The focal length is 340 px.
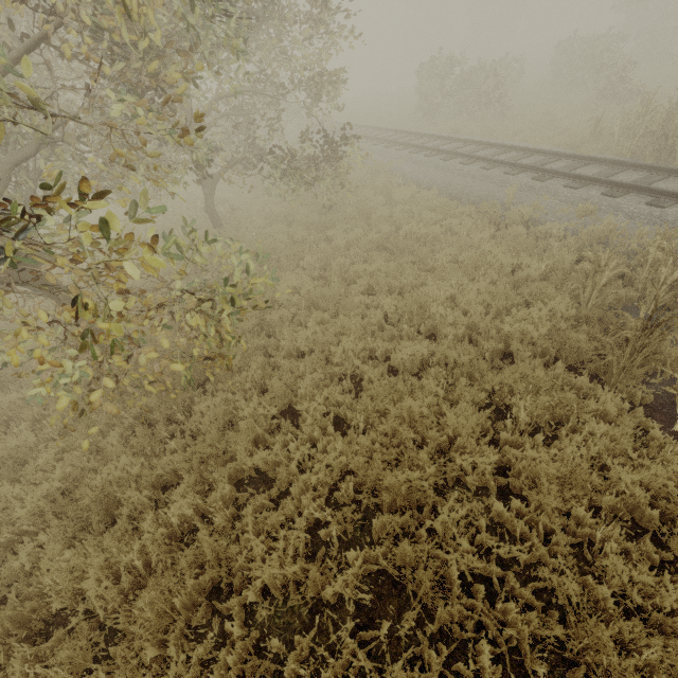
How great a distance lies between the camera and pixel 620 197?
8.29 meters

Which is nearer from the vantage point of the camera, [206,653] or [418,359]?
[206,653]

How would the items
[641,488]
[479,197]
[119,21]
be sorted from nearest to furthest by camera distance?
[119,21]
[641,488]
[479,197]

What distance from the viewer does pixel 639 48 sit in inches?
967

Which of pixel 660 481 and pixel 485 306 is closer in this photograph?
pixel 660 481

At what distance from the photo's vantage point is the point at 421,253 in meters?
7.93

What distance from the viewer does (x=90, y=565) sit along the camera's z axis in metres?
3.82

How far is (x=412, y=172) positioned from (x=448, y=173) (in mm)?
1445

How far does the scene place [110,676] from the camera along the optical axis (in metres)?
3.32

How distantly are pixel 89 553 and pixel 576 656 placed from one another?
506cm

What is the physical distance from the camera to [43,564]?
391 cm

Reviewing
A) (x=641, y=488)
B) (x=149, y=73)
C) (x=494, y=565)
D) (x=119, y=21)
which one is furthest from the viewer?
(x=149, y=73)

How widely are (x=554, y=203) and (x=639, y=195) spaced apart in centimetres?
176

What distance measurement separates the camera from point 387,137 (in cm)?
1764

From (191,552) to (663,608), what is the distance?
4505 millimetres

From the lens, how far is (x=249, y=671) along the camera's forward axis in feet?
10.2

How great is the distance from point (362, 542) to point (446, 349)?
2930 mm

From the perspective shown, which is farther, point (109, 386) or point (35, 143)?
point (35, 143)

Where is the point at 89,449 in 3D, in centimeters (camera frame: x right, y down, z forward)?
(-394, 175, 536)

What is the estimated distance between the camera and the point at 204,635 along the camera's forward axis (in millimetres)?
3502

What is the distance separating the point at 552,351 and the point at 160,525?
619 centimetres

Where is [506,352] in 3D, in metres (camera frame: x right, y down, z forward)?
(2.90, 0.23, 5.85)

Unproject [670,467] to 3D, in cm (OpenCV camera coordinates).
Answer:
(340, 132, 348)
